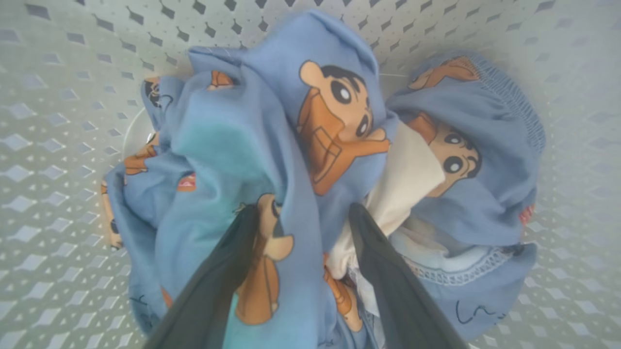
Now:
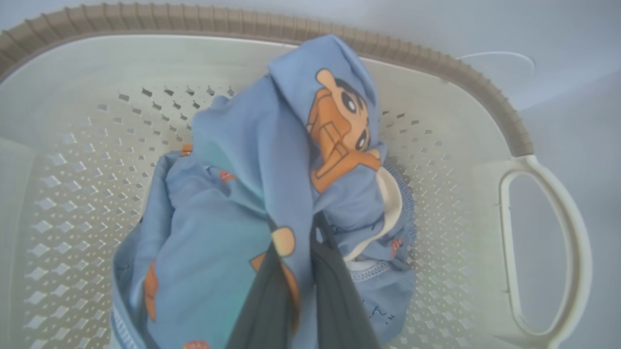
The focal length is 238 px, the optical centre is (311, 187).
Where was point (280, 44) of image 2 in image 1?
out of view
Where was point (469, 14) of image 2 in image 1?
out of view
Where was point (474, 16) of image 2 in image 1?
out of view
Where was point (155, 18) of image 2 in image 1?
out of view
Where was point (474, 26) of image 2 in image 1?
out of view
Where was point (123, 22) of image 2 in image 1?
out of view
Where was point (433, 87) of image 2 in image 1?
out of view
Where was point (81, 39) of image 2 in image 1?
out of view
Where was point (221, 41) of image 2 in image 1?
out of view
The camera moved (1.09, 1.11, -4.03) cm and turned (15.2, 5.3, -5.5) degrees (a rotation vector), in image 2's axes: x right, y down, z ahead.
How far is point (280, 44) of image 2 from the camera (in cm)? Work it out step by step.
Same point in image 1: out of view, so can't triangulate
Depth ≈ 13.0 cm
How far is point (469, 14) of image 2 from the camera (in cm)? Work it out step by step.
Same point in image 1: out of view, so can't triangulate
Depth ≈ 13.3 cm
